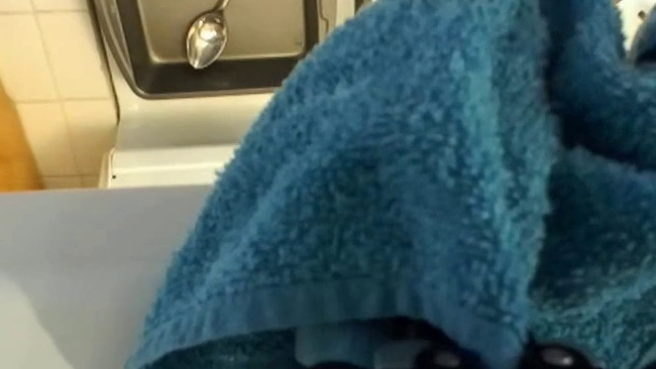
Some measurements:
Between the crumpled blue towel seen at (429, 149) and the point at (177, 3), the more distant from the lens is the point at (177, 3).
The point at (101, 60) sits 85.9 centimeters from the camera.
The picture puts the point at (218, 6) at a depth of 81.2 centimeters.
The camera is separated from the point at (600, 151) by 14.2 centimeters.
